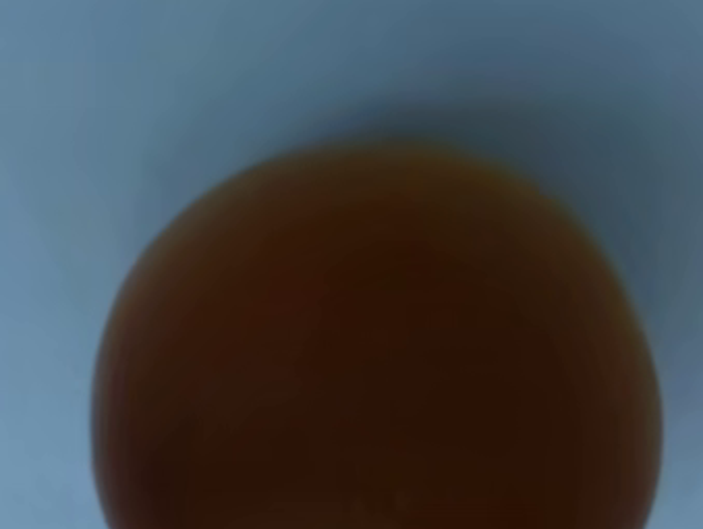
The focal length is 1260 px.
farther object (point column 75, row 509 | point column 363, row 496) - Point column 75, row 509
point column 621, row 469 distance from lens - 15 centimeters
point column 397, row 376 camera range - 14 centimeters
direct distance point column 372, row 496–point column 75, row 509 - 7 centimeters
